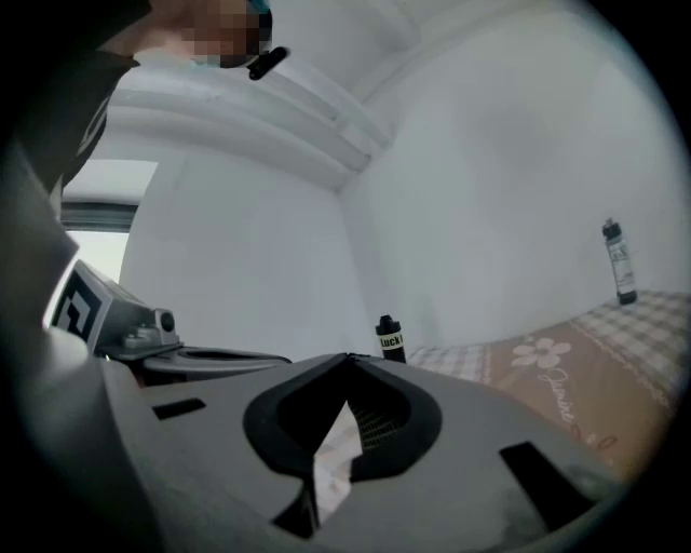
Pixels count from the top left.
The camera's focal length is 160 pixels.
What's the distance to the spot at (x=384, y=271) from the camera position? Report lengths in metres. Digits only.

0.728

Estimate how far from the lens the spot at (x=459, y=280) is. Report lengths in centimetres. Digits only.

50.6

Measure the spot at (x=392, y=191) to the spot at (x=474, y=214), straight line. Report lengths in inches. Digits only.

14.6

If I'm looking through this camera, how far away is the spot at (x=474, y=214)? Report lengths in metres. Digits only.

0.462

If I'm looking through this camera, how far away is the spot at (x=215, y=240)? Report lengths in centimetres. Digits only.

51.5

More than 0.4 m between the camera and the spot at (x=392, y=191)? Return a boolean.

True

